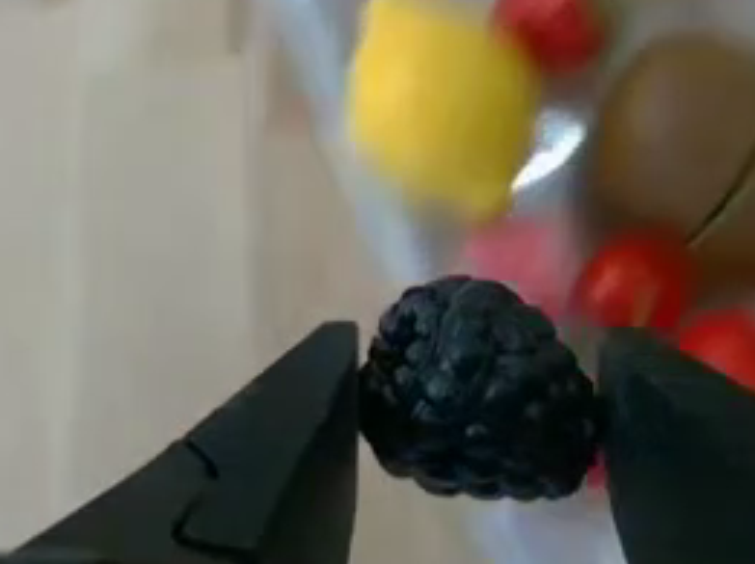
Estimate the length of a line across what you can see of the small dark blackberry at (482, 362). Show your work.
Physical size ≈ 2.3 cm
Edge pixels: (474, 495), (487, 282)
Apparent size = sqrt((487 - 474)^2 + (495 - 282)^2) = 213 px
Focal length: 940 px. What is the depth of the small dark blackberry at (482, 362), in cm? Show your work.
Distance = focal length * physical size / apparent size = 940 * 2.3 / 213 = 10.2 cm
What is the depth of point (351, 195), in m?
0.24
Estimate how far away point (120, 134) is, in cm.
25.0
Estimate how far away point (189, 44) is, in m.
0.26
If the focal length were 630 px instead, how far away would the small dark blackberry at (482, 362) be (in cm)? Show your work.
Distance = focal length * physical size / apparent size = 630 * 2.3 / 213 = 6.8 cm
